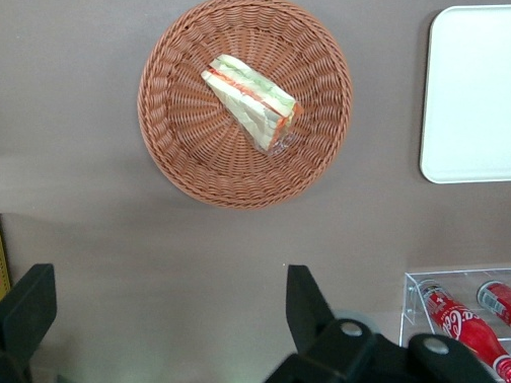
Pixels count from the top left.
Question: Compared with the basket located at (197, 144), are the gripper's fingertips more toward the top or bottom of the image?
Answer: bottom

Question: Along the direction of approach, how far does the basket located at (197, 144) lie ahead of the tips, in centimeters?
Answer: 42.6

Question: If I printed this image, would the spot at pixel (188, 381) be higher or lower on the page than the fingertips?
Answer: lower

